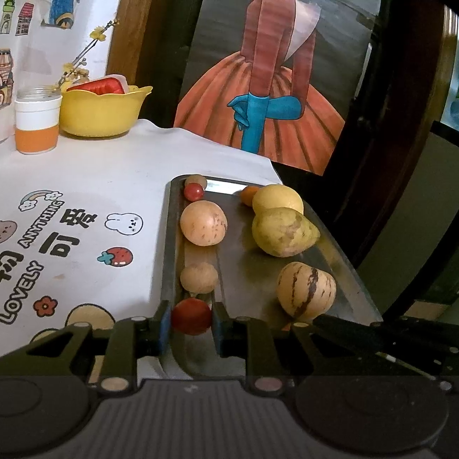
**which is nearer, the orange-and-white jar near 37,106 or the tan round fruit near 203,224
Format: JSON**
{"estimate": "tan round fruit"}

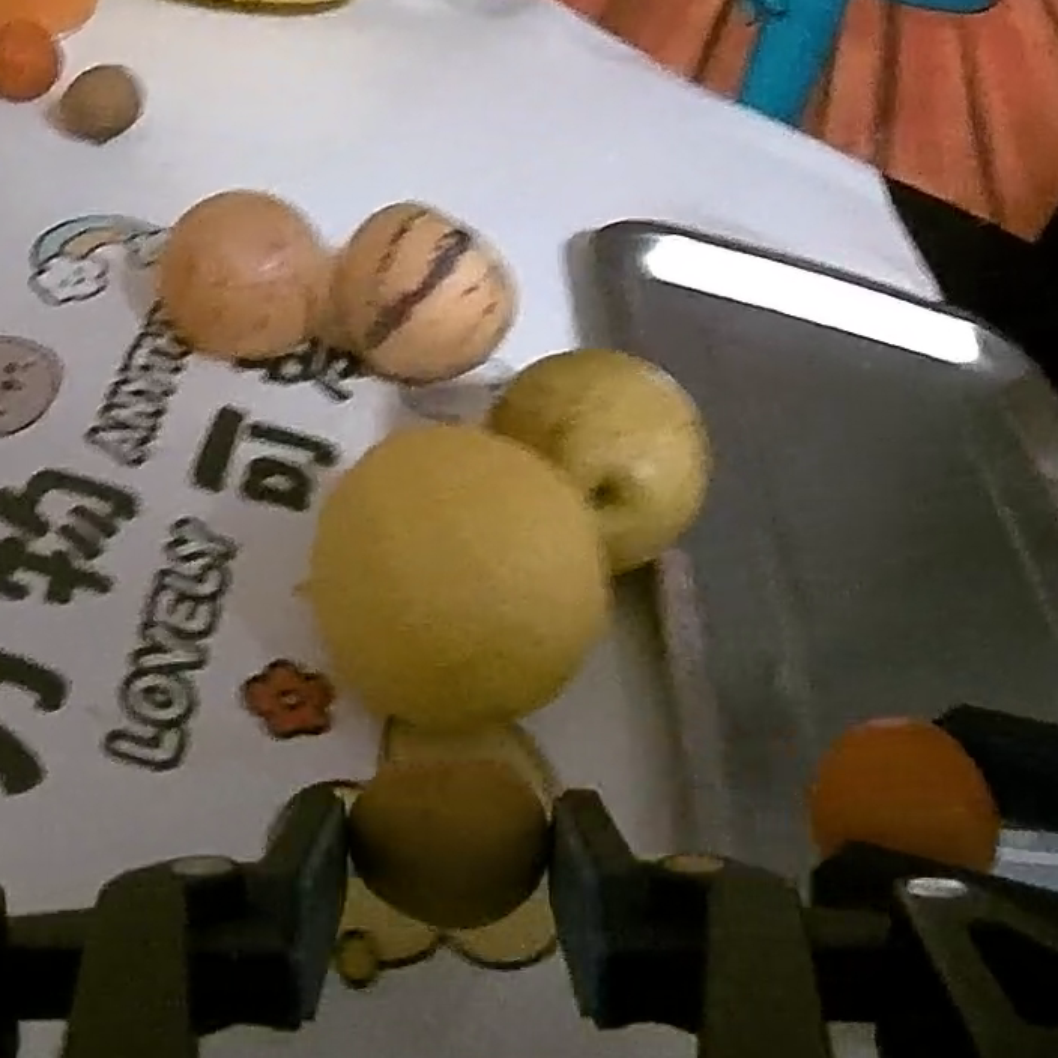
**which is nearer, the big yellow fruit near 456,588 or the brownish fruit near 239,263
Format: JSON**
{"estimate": "big yellow fruit"}

